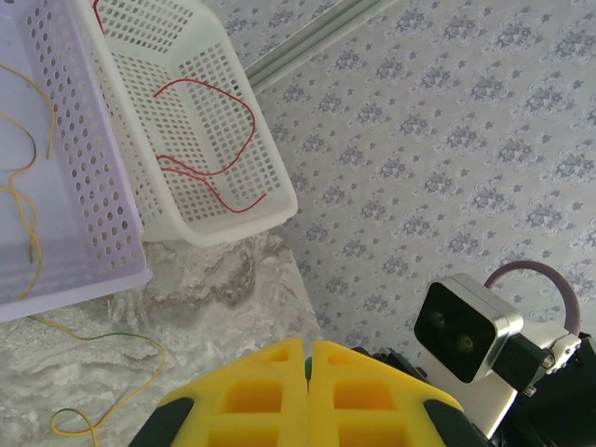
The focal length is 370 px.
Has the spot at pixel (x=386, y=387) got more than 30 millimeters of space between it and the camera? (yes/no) yes
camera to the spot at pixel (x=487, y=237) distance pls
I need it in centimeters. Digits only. 62.5
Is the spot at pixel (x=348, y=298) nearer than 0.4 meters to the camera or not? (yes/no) no
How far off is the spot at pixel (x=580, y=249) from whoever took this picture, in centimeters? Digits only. 56.9
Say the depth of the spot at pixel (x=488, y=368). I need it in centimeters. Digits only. 18.0
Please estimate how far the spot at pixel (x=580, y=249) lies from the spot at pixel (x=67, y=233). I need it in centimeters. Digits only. 70.2
